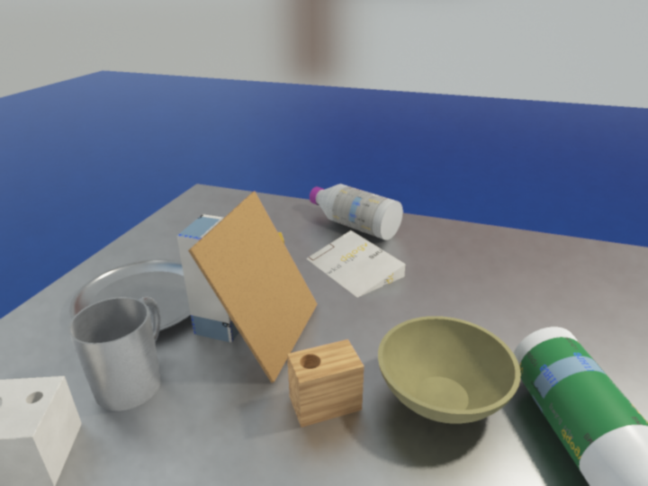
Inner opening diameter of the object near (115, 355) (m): 0.069
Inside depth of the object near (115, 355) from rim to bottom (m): 0.082
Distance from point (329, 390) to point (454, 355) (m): 0.152
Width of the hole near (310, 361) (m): 0.020
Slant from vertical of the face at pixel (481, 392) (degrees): 47
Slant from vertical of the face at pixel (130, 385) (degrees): 3
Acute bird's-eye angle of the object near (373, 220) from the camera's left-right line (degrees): 39
